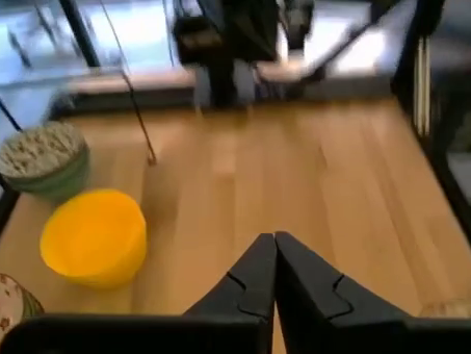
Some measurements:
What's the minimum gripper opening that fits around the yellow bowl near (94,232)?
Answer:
12.4 centimetres
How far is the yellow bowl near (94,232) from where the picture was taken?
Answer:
44.7 centimetres
